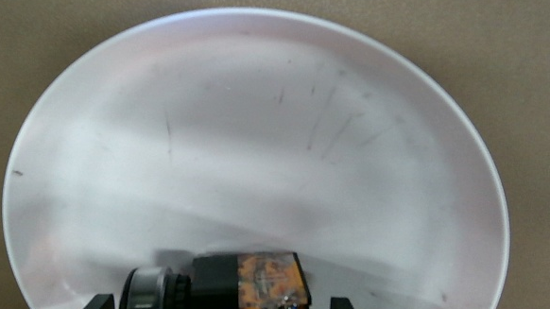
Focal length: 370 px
In this image, how far are the gripper's fingertips from the plate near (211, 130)?
A. 173 millimetres
B. 80 millimetres

B

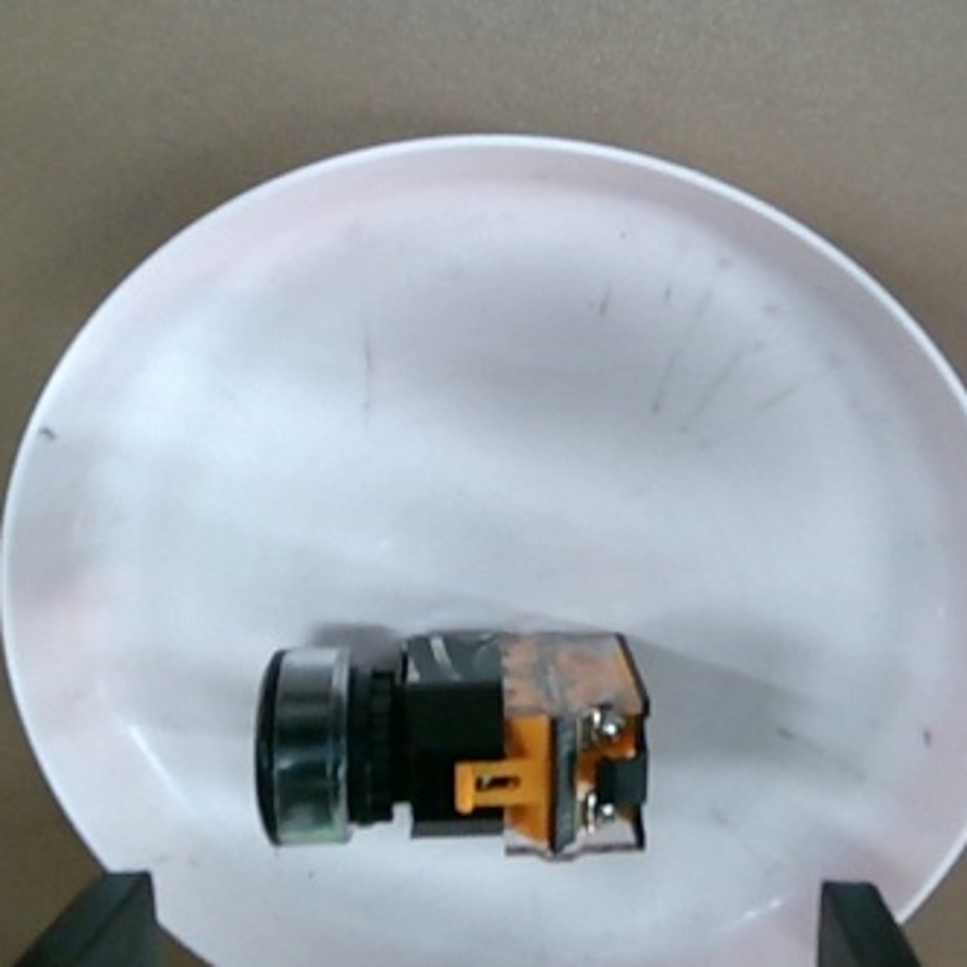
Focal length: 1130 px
In this image, how far are the gripper's fingertips from the plate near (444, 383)?
A. 396 millimetres
B. 190 millimetres
C. 91 millimetres

C

